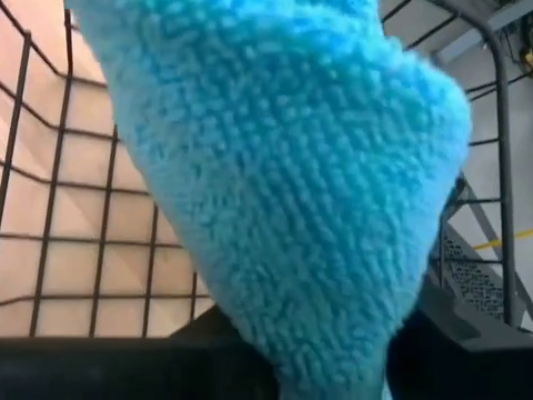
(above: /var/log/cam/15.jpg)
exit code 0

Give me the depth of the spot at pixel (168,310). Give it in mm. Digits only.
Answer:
190
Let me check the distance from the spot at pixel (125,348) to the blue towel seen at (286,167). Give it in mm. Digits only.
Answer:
33
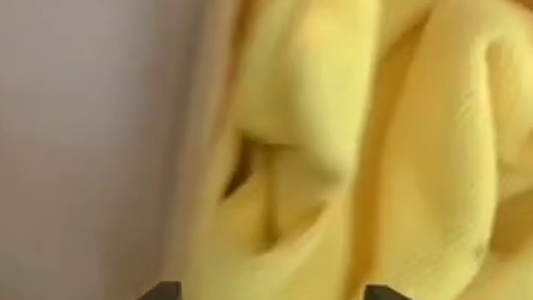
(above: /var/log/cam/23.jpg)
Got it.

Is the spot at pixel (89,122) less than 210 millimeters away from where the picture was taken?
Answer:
Yes.
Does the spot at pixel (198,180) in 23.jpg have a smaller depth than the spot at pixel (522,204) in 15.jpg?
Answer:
Yes.
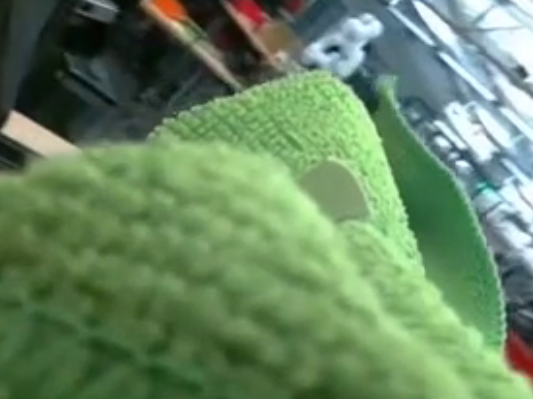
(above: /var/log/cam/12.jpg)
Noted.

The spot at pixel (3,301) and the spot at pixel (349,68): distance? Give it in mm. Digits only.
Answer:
3822
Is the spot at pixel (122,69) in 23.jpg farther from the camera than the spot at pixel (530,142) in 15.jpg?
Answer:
No.
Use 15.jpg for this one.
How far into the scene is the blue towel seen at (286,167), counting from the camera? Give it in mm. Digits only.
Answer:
57
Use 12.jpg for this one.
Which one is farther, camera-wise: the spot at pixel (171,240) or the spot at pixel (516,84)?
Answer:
spot at pixel (516,84)
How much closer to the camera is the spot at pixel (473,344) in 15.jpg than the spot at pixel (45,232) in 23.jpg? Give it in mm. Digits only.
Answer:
104
